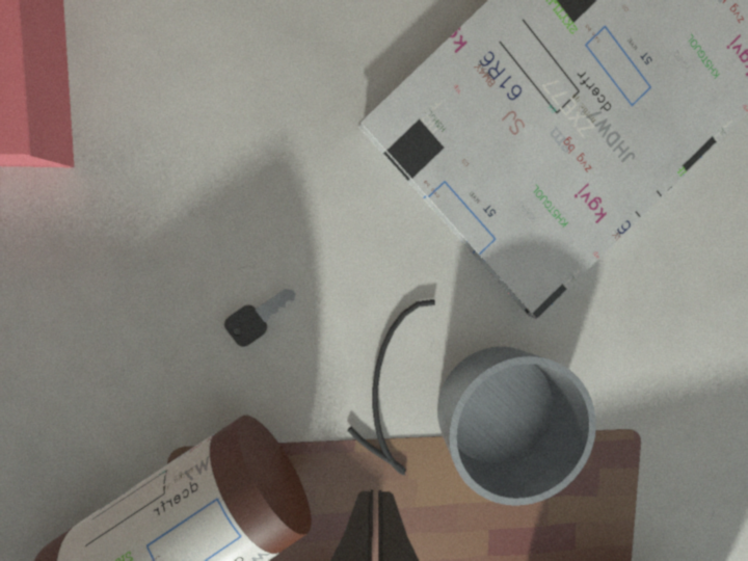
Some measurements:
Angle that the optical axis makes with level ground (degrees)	80
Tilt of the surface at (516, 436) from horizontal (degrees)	0
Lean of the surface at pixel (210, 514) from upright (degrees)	68
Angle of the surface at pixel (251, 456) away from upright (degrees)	0
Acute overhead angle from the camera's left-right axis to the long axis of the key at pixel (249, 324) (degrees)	35
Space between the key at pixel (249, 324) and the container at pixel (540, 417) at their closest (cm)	10
